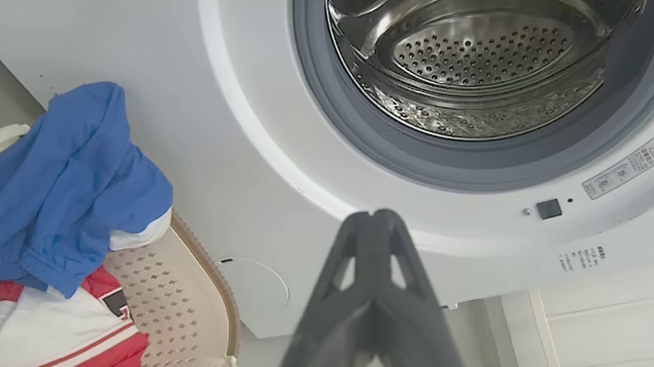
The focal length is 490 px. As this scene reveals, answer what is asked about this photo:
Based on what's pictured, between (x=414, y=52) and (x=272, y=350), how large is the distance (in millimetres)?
550

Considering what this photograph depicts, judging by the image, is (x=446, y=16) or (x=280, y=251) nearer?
(x=280, y=251)

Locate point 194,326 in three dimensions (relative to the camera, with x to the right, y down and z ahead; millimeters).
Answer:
(-147, 159, 559)

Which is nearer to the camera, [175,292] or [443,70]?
[175,292]

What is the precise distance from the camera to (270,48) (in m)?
0.480

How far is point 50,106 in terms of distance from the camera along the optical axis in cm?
42.8

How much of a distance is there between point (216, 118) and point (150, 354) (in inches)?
11.09

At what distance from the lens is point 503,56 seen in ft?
2.585

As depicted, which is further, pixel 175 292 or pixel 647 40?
pixel 175 292

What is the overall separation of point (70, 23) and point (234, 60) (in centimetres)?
15.7

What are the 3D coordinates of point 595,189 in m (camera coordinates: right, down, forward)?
(0.274, 0.006, 0.481)

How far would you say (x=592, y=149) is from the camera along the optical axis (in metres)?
0.459

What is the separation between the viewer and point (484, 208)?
529 millimetres

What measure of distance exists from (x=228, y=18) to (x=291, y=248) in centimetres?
27.5

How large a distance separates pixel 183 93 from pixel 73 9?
0.121 m

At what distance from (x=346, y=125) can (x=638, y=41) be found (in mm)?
279

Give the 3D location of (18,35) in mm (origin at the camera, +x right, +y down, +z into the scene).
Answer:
(-306, -148, 520)

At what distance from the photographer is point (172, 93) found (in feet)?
1.686

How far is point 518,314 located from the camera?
1.983 metres

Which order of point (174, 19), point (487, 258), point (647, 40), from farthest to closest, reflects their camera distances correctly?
point (487, 258)
point (174, 19)
point (647, 40)

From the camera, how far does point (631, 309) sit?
5.730 feet

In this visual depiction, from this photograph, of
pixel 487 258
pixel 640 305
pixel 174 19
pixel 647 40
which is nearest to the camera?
pixel 647 40

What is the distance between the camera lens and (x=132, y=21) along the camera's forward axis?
47.8 cm
